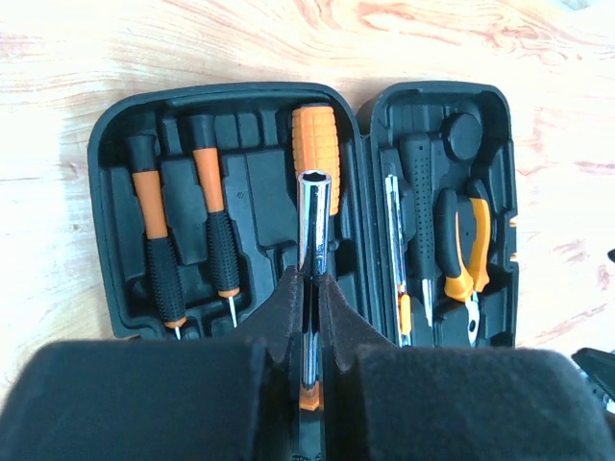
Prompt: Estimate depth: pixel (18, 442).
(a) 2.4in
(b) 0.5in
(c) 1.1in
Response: (c) 1.1in

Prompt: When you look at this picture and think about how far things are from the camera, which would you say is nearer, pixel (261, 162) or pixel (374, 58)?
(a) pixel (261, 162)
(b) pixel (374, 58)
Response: (a) pixel (261, 162)

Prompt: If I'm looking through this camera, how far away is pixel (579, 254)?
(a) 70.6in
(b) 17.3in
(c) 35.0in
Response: (b) 17.3in

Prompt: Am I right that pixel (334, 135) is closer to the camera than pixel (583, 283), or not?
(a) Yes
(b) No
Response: (a) Yes

